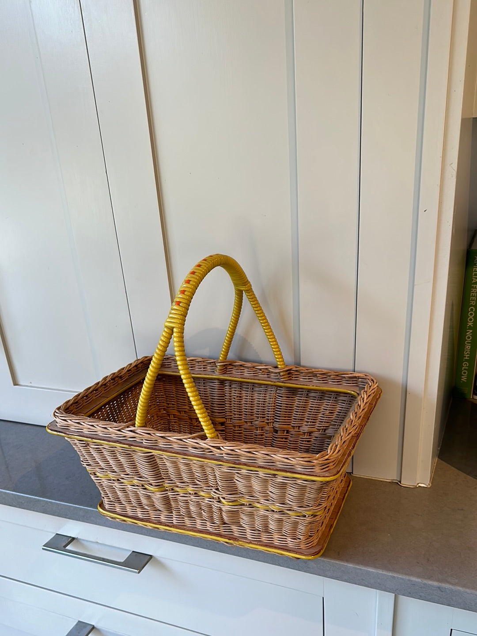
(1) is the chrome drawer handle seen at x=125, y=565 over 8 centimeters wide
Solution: yes
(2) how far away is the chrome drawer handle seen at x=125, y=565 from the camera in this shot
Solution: Estimated at 877 millimeters.
